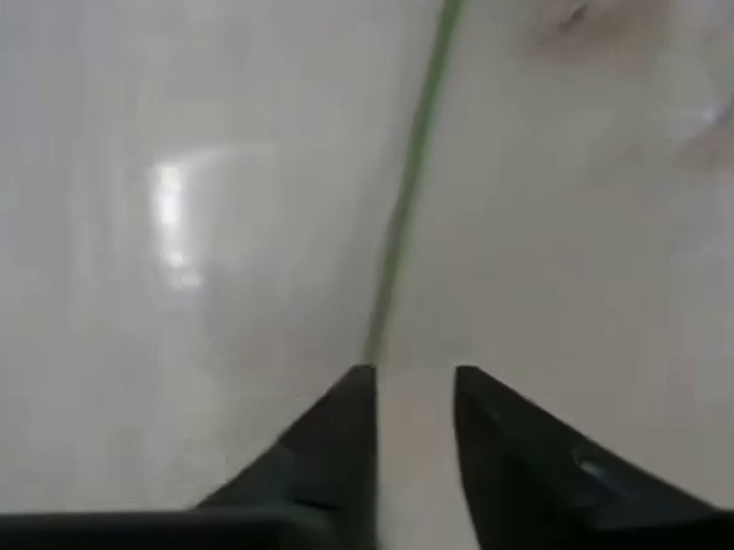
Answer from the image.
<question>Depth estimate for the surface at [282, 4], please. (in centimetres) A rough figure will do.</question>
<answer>17</answer>
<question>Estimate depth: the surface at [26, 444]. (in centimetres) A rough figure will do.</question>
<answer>18</answer>
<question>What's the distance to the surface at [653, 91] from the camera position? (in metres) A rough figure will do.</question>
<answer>0.17</answer>
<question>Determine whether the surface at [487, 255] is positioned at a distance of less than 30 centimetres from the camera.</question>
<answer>Yes.</answer>
